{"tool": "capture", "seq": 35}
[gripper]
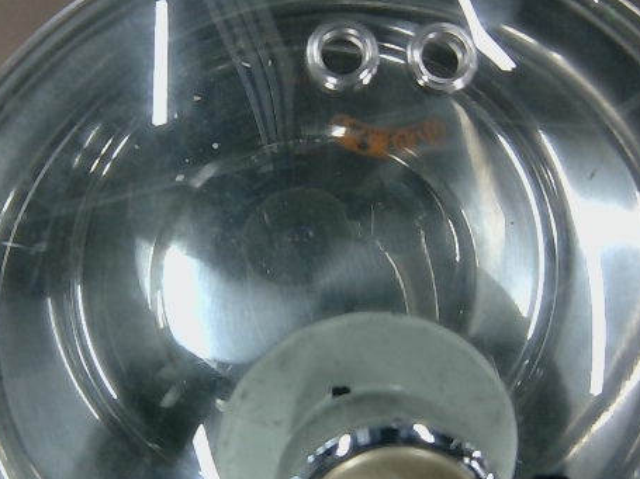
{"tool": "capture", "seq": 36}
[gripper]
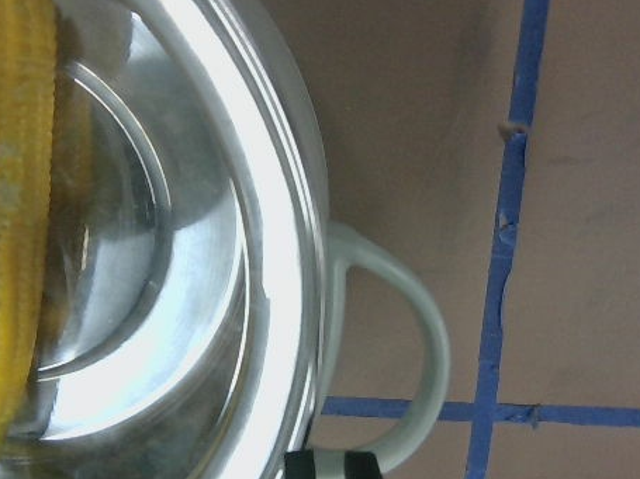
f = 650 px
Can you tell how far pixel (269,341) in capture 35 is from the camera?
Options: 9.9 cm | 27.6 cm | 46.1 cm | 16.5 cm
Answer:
27.6 cm
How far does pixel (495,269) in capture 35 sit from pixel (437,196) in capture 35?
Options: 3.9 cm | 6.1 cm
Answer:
3.9 cm
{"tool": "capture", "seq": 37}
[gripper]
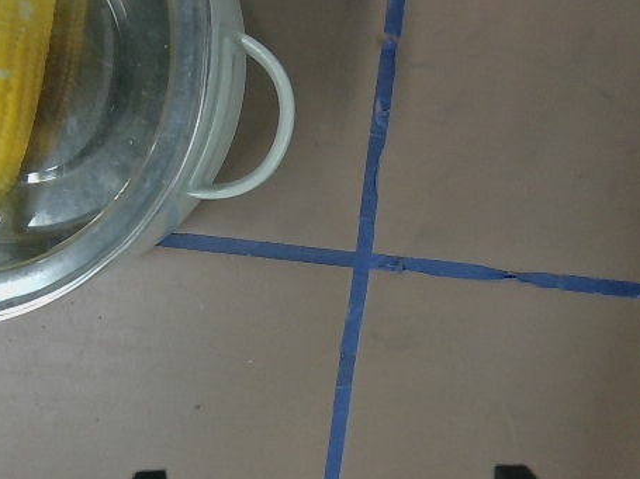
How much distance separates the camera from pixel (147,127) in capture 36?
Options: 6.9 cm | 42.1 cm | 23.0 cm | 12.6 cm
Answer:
23.0 cm
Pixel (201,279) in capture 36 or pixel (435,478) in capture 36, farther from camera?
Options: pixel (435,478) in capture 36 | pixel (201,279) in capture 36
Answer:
pixel (435,478) in capture 36
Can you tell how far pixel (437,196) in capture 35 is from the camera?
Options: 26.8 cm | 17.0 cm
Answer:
26.8 cm
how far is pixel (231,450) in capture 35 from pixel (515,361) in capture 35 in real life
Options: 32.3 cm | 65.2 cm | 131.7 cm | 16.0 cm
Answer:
16.0 cm
